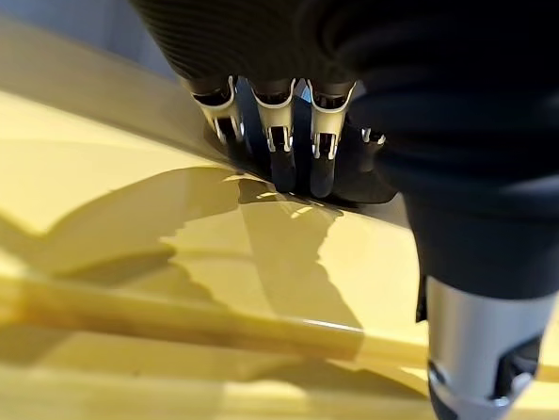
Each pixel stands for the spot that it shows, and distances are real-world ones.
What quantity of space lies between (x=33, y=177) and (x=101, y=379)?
0.079m

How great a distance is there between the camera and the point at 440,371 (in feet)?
0.233

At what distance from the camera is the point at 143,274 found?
94mm

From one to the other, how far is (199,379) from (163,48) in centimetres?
9.4

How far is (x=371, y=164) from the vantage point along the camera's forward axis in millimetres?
179

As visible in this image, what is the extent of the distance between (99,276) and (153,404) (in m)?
0.039

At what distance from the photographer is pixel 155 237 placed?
4.30 inches

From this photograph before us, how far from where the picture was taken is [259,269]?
0.373ft

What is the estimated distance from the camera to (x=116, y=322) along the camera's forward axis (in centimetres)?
8.6

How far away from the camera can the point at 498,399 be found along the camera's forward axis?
0.066 metres

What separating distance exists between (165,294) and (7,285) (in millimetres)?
38

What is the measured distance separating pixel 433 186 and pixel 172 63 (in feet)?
0.277

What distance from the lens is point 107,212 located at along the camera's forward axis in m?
0.111

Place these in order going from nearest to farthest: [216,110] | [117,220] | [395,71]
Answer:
1. [395,71]
2. [117,220]
3. [216,110]

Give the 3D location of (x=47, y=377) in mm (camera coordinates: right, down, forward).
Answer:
(-55, 40, 71)

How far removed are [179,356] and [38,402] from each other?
0.031 m

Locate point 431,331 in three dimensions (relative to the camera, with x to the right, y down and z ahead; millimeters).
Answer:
(38, 31, 71)

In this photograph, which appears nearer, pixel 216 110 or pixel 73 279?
pixel 73 279

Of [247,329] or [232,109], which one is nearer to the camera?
[247,329]

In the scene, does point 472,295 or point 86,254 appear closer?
point 472,295

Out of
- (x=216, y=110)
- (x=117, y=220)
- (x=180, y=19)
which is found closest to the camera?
(x=180, y=19)

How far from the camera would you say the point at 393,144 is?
0.199 feet

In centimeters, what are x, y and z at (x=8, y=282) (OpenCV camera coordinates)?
(-7.0, 1.9, 7.9)
